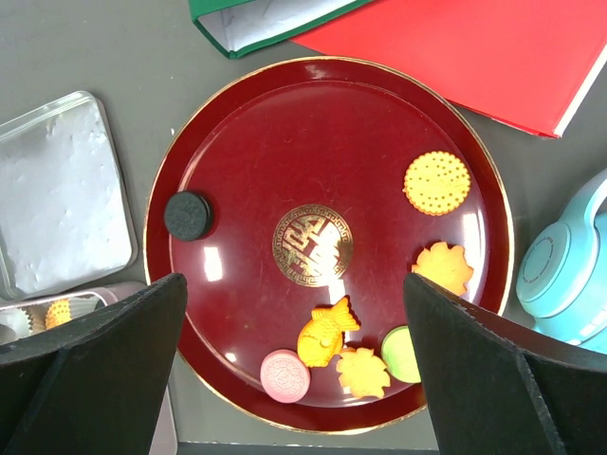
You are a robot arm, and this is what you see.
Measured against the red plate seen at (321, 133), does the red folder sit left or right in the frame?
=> right
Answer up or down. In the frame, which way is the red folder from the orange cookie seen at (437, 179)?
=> up
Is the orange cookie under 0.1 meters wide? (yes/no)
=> yes
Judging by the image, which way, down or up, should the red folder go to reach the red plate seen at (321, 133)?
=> down
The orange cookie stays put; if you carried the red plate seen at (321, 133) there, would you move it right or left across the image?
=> right
